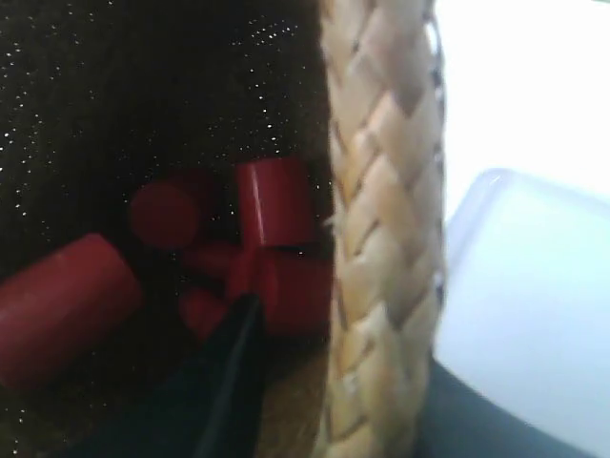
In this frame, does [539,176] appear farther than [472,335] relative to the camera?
Yes

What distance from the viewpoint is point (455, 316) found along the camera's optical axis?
360 millimetres

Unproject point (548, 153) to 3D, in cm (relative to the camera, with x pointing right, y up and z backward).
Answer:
(22.1, 5.0, -42.8)

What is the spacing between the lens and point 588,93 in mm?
459

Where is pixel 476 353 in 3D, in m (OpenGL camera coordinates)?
(0.125, -0.105, -0.343)

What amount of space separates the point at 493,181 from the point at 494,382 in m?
0.173

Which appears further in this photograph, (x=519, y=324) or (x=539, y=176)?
(x=539, y=176)

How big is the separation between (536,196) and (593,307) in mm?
102

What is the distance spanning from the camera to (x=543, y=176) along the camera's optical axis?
1.362ft

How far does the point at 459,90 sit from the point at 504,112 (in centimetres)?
5.1

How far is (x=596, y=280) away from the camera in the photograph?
358mm

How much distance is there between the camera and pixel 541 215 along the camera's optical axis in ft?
1.293

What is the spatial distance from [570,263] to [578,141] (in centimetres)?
12.8

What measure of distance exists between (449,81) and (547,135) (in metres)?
0.113

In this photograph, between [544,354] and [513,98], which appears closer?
[544,354]

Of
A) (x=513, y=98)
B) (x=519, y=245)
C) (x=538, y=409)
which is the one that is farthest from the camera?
(x=513, y=98)

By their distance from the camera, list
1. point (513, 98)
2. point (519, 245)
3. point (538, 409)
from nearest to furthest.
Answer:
1. point (538, 409)
2. point (519, 245)
3. point (513, 98)

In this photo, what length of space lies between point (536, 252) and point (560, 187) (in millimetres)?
70

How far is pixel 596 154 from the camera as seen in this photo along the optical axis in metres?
0.420

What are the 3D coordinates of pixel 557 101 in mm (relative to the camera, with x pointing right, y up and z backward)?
(245, 104, -460)

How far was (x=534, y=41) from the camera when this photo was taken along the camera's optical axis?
0.510m

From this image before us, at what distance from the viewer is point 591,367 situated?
326 millimetres

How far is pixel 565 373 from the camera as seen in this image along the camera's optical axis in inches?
12.86
